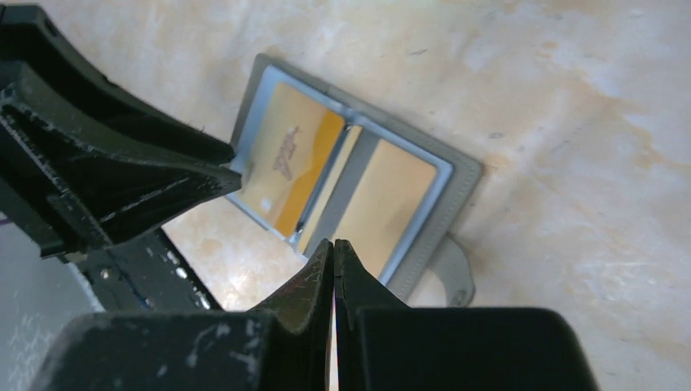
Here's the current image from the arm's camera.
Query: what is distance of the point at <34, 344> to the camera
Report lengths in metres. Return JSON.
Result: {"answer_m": 0.419}
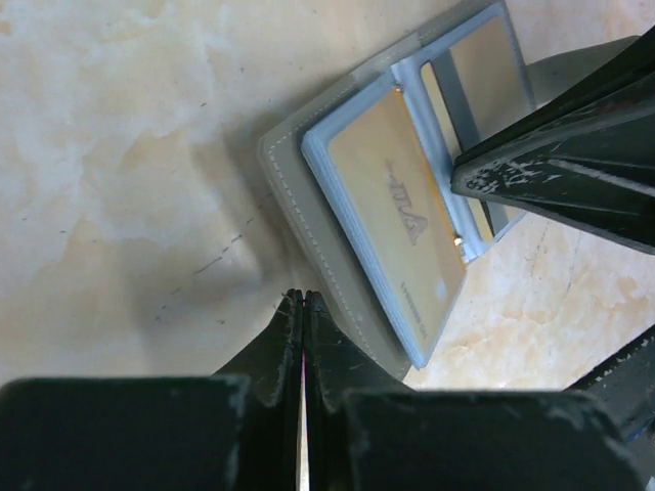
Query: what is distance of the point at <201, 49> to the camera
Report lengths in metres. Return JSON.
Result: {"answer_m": 0.136}
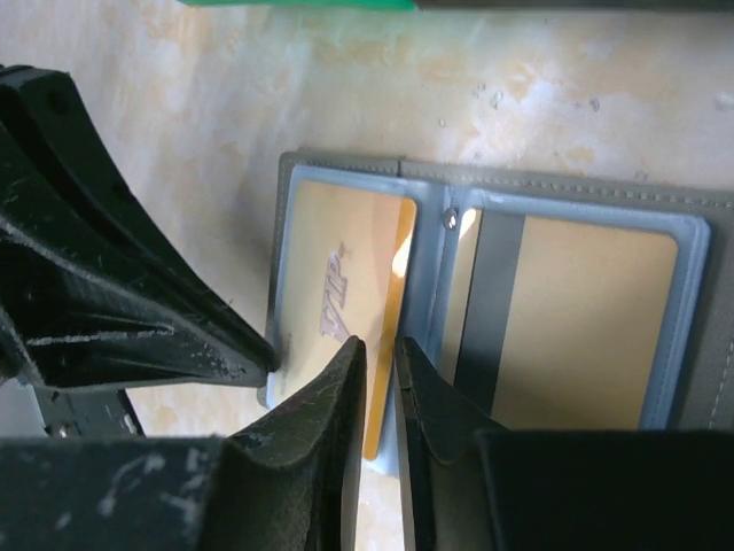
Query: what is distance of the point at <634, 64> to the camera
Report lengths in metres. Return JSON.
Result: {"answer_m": 0.116}
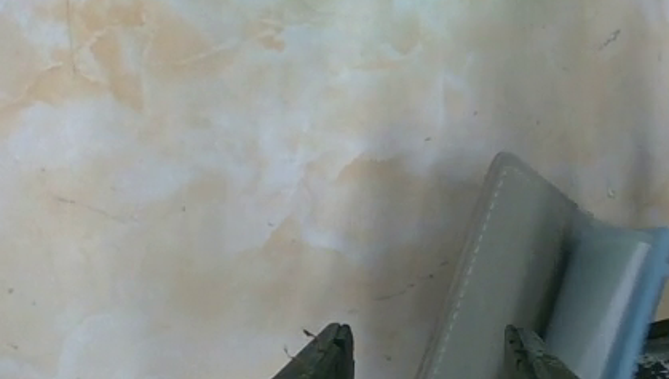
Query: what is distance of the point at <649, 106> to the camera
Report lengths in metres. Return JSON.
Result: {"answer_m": 0.236}
